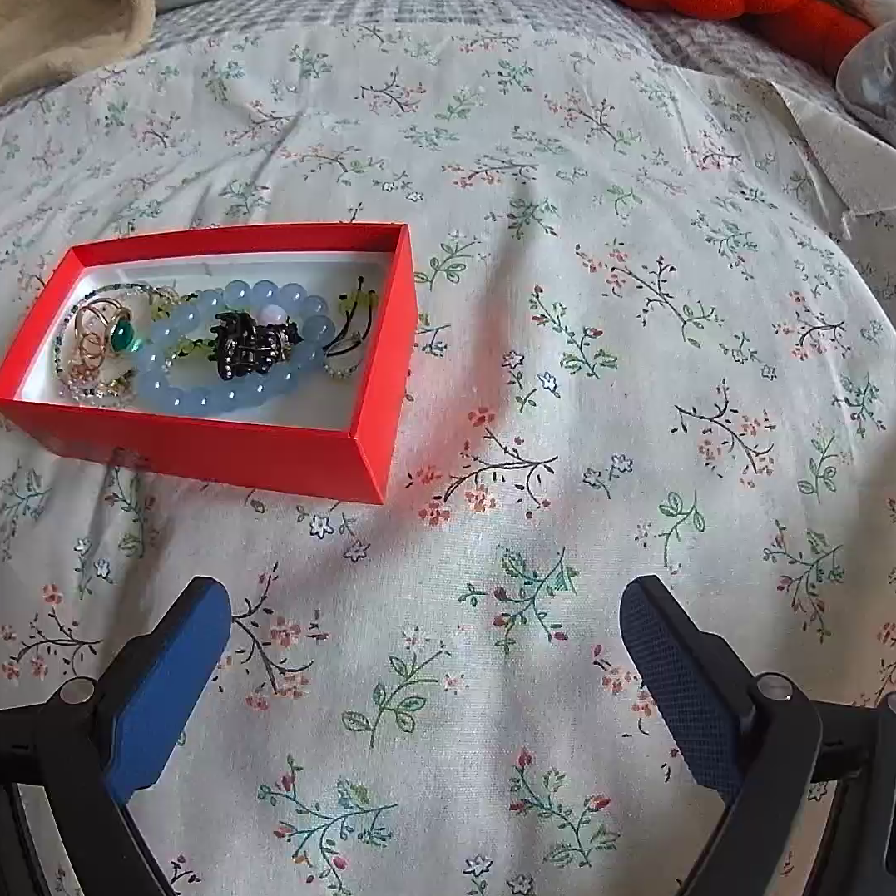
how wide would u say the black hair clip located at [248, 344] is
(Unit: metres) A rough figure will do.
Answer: 0.02 m
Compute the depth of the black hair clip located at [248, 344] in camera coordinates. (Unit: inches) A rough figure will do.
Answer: 7 in
